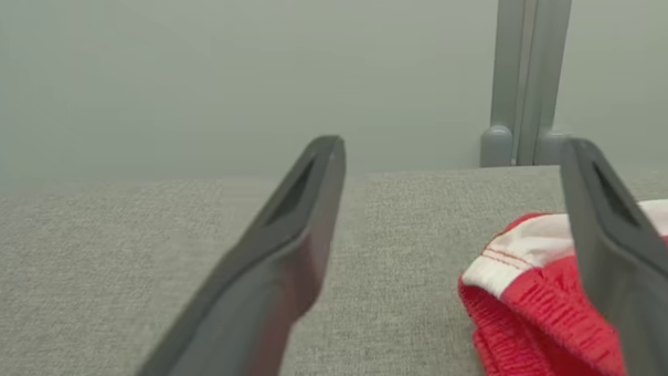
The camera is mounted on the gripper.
Estimate depth: the point at x=452, y=110. [cm] -> 62.1
What is the depth value of the point at x=551, y=336 (cm)? -> 17.6
how much farther is the point at x=550, y=111 compared to the point at x=598, y=275
[cm] -> 52.6
